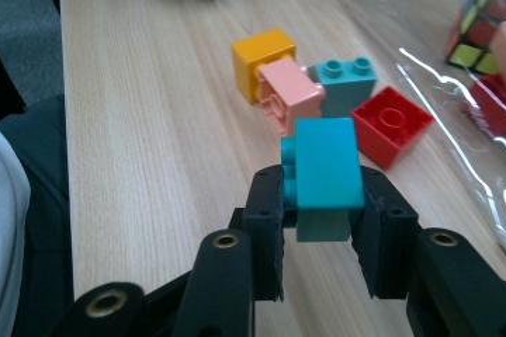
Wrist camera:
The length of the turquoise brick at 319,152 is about 4.0 cm.
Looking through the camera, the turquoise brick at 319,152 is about 9.6 cm away.
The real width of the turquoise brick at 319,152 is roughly 2.3 cm.
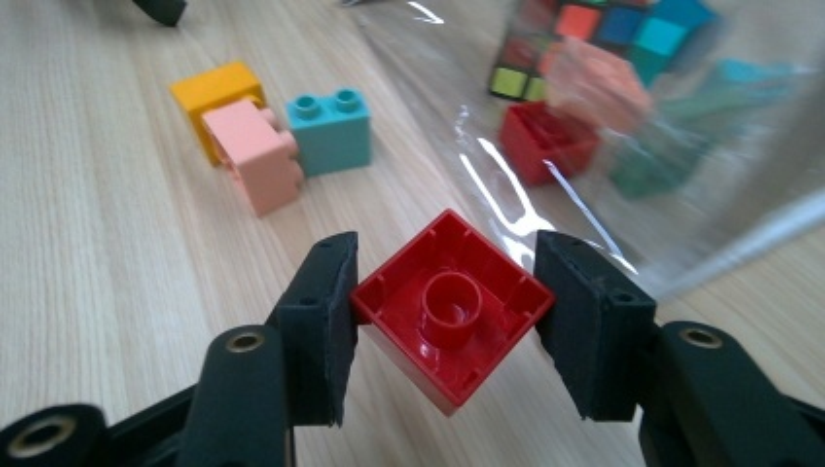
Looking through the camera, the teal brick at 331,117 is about 16.7 cm away.
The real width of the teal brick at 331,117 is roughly 2.9 cm.
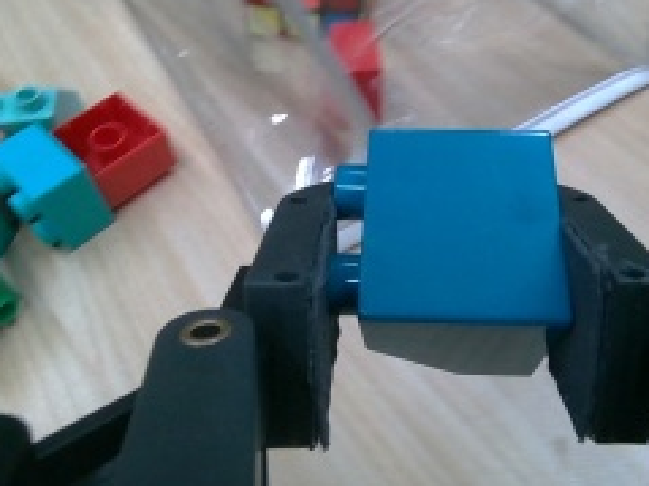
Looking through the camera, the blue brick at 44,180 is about 19.2 cm away.
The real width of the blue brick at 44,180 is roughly 2.6 cm.
